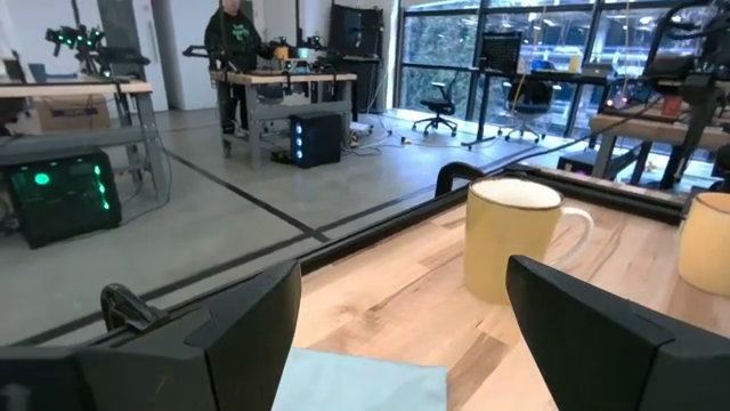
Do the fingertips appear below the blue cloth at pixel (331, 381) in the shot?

No.

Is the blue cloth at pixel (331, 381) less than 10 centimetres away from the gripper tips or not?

No

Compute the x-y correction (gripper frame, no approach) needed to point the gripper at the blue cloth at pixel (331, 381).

The alignment correction needed for the blue cloth at pixel (331, 381) in the gripper frame is 4.0 centimetres left and 17.4 centimetres down.

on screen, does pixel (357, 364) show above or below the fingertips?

In the image, pixel (357, 364) is below the fingertips.

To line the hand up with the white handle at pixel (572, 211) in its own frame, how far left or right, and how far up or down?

The alignment correction needed for the white handle at pixel (572, 211) in the gripper frame is 20.4 centimetres right and 8.0 centimetres down.

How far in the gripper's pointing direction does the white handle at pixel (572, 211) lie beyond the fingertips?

The remaining forward travel before the fingers are even with the white handle at pixel (572, 211) is 26.9 centimetres.

